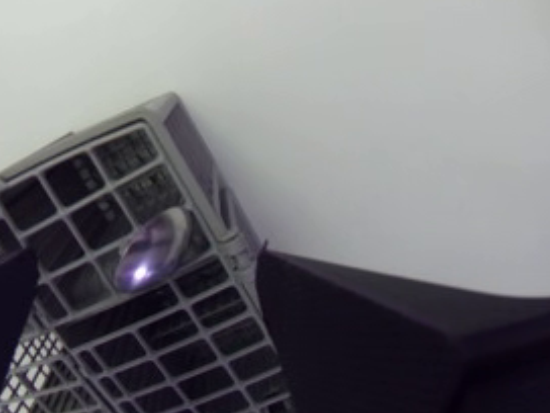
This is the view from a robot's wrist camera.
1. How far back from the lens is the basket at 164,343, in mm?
164 mm.
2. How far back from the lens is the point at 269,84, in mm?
251 mm.
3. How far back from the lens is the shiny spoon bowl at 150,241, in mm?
133 mm.
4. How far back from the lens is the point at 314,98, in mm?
257 mm.
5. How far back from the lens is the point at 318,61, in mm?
250 mm.
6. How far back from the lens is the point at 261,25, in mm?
239 mm.
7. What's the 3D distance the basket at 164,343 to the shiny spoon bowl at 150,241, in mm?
52 mm.
